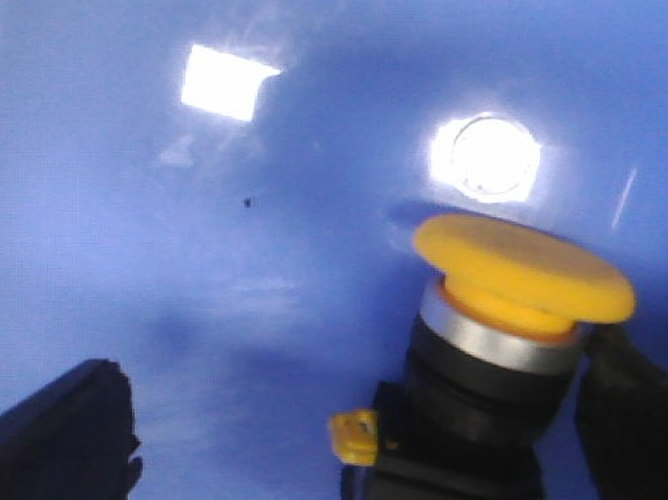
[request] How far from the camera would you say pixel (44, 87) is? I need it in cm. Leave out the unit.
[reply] 13.0
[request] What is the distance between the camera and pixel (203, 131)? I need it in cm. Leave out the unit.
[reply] 13.1
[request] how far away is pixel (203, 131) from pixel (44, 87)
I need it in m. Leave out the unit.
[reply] 0.031
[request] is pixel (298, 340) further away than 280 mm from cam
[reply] no
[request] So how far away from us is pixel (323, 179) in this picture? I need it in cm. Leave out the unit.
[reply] 13.2
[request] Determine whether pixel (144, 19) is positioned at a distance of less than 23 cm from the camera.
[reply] yes
